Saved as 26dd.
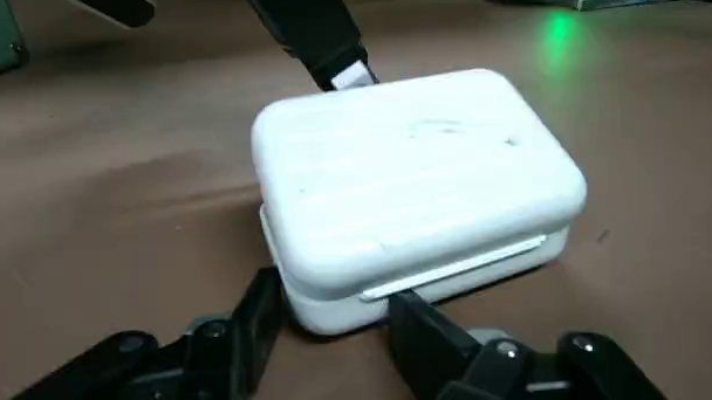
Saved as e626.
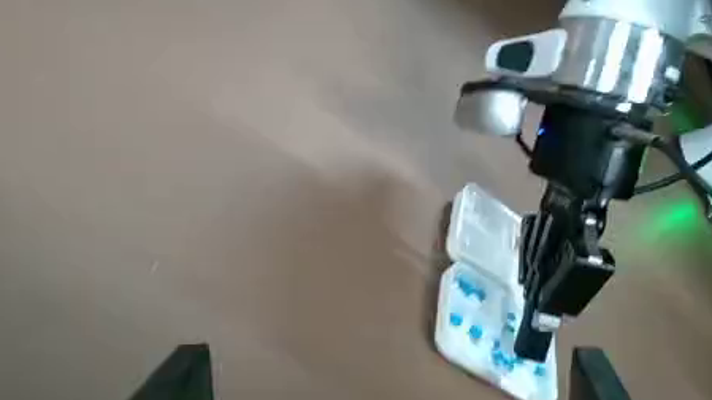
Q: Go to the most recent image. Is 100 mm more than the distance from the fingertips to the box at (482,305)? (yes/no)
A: No
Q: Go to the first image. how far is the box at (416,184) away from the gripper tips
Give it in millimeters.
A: 47
